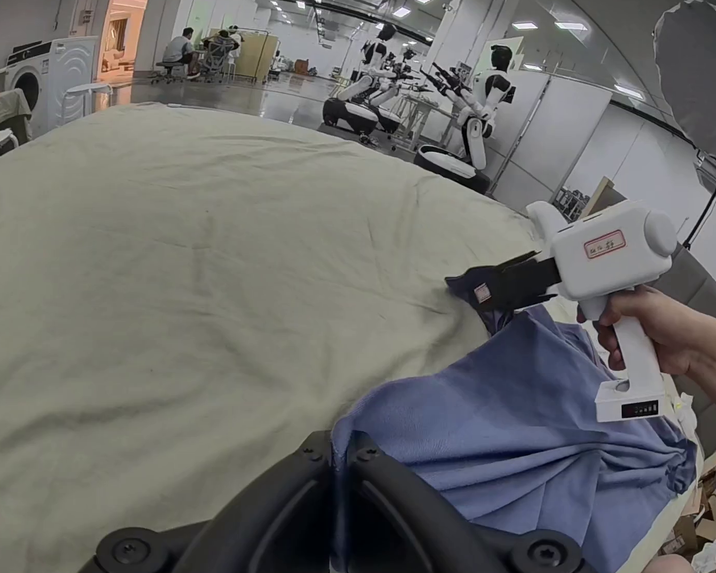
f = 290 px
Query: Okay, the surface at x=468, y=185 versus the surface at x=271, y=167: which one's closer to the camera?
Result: The surface at x=271, y=167.
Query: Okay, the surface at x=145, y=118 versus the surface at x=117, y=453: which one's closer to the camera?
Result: The surface at x=117, y=453.
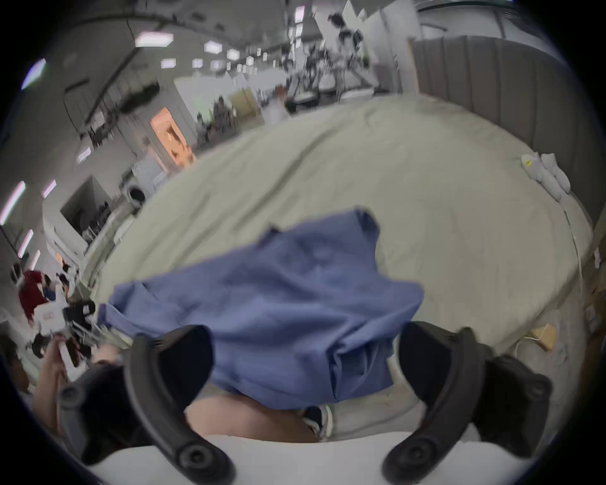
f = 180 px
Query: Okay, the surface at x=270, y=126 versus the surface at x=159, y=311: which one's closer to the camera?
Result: The surface at x=159, y=311.
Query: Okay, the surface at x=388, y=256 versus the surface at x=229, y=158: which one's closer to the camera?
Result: The surface at x=388, y=256.
